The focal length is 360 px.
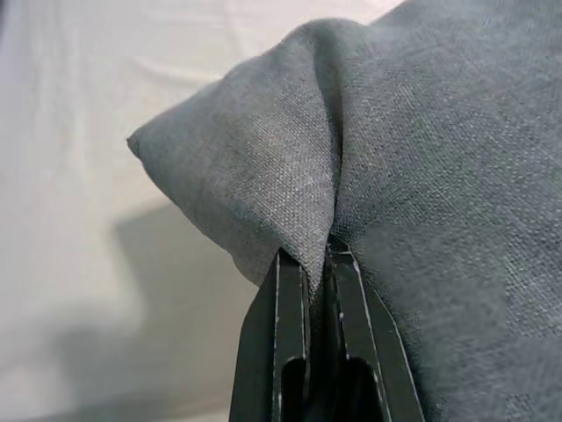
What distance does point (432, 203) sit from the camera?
0.291ft

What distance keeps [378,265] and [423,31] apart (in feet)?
0.254

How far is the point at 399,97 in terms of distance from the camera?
10.2 centimetres

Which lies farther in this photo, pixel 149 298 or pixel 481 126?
pixel 149 298

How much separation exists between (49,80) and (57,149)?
0.125m

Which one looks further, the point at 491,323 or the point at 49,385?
the point at 49,385

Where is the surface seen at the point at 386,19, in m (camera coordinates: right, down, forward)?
(0.037, -0.068, 0.129)

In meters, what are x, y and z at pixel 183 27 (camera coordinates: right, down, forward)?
(-0.148, -0.268, 0.532)

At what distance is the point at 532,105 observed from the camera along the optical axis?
8.9 centimetres

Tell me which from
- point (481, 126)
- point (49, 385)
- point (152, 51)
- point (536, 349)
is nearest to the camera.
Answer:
point (536, 349)

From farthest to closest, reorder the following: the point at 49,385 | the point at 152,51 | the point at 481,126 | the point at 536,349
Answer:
the point at 152,51
the point at 49,385
the point at 481,126
the point at 536,349

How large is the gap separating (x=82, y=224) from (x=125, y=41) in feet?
0.967

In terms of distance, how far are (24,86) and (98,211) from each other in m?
0.238

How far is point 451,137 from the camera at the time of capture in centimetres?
9.1

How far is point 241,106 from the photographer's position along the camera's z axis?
0.409ft

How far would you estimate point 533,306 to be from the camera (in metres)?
0.072

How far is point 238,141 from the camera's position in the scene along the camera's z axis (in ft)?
0.384

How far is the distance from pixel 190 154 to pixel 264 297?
7.6 cm

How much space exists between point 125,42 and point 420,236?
559 millimetres

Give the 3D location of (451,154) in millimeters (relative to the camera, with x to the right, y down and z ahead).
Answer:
(42, -14, 90)

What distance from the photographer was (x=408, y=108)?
100 millimetres

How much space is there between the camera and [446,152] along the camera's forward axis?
3.57 inches

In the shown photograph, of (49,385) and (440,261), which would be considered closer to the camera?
(440,261)
